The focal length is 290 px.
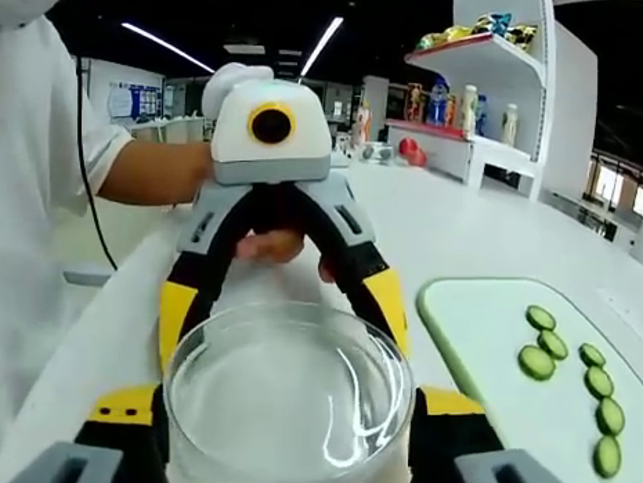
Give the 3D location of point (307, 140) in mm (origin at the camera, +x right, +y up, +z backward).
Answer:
(-8, 61, -170)

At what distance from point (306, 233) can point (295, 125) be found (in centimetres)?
7.6

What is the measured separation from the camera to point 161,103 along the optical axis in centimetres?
573.8

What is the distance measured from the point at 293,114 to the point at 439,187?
63.5cm

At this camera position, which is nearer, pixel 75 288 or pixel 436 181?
pixel 75 288

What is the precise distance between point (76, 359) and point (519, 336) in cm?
30.2

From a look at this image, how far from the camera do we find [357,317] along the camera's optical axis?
145 mm

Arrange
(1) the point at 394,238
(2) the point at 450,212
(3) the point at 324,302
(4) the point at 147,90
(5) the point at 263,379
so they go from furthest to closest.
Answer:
(4) the point at 147,90 → (2) the point at 450,212 → (1) the point at 394,238 → (3) the point at 324,302 → (5) the point at 263,379

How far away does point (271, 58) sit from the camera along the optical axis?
18.251 ft

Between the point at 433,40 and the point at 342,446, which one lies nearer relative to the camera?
the point at 342,446

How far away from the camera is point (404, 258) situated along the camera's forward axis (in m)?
0.292

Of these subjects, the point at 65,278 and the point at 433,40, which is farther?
the point at 433,40

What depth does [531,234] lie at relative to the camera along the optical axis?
46.1 centimetres

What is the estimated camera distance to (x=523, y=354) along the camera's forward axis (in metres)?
0.155

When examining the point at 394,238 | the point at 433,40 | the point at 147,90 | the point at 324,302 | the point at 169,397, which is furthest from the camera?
the point at 147,90

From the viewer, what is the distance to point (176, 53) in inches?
187.19

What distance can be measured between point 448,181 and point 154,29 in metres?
5.651

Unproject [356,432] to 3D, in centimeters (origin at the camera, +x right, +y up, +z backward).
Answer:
(1.5, -7.5, -9.7)

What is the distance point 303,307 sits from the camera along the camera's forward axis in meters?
0.157

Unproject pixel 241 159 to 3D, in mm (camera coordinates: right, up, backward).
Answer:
(-49, 51, -170)

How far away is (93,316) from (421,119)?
142.3cm

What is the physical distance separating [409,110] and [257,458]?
1.487m

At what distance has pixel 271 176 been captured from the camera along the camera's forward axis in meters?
0.184
